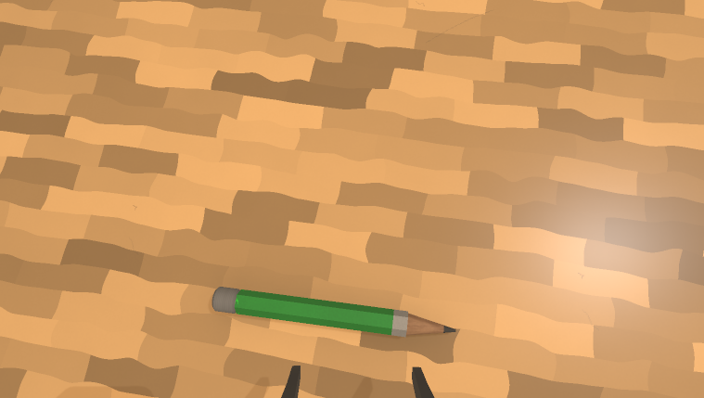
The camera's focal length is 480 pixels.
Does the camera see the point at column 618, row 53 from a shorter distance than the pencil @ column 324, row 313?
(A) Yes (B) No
B

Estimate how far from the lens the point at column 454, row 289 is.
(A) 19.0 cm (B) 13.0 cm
A

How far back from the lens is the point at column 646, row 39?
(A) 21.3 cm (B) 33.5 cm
A

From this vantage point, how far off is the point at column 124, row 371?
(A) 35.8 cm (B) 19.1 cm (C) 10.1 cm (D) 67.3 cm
B

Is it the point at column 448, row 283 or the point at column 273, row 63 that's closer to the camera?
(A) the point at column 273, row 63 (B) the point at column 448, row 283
B

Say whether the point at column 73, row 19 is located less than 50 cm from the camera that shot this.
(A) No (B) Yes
B

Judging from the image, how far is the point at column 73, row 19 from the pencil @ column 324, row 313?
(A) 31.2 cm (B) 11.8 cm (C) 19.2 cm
C

